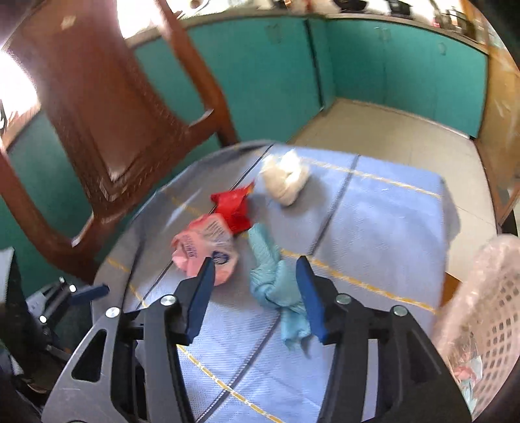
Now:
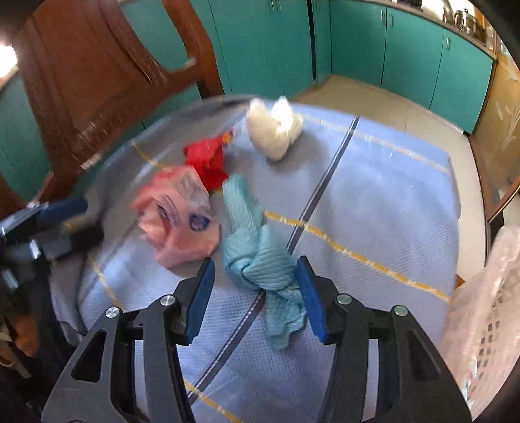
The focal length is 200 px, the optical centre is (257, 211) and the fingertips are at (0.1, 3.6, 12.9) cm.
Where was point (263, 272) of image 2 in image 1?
[280, 293]
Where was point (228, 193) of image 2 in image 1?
[253, 237]
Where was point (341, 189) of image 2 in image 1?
[341, 226]
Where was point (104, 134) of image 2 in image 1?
[139, 184]
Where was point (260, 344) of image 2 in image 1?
[279, 349]
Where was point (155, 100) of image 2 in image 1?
[179, 154]
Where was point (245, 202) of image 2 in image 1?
[266, 244]
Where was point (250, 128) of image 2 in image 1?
[266, 180]
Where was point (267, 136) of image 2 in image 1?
[280, 186]
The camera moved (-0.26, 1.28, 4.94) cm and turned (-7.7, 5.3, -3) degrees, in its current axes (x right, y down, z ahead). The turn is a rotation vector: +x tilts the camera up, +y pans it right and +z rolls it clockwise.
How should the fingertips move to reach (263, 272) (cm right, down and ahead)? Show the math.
Match in image 1: (280, 293)
Lens distortion: small
With the camera's turn undone = (280, 293) rotated by (7.7, -5.3, 3) degrees = (257, 263)
Disparity in y = 263 − 272 = -9 px, too small to triangulate
Estimated depth ≈ 12.0 cm
Right of the camera = (x − centre x) × depth / focal length = (263 − 257) × 12.0 / 200 = 0.4 cm
Down from the camera = (y − centre y) × depth / focal length = (272 − 211) × 12.0 / 200 = 3.7 cm
From the fingertips = (right, down, depth) − fingertips = (0.4, 3.7, 12.0) − (0.1, 3.6, 12.9) = (0.3, 0.1, -0.9) cm
If I closed now, would that point be between the fingertips? yes
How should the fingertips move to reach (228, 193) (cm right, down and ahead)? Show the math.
Match in image 1: (253, 237)
Lens distortion: small
With the camera's turn undone = (253, 237) rotated by (7.7, -5.3, 3) degrees = (234, 209)
Disparity in y = 209 − 193 = 16 px
Pixels from centre = 209 − 211 = -2 px
Depth = (focal length × move down − pixels from centre × move ahead) / disparity = (200 × 1.28 − (-2) × 4.94) / 16 = (256 − (-9.88)) / 16 = 265.88 / 16 = 16.6 cm
Right of the camera = (x − centre x) × depth / focal length = (228 − 257) × 16.6 / 200 = -2.4 cm
Down from the camera = (y − centre y) × depth / focal length = (193 − 211) × 16.6 / 200 = -1.5 cm
From the fingertips = (right, down, depth) − fingertips = (-2.4, -1.5, 16.6) − (0.1, 3.6, 12.9) = (-2.5, -5.1, 3.7) cm
If I closed now, would that point be between the fingertips? no
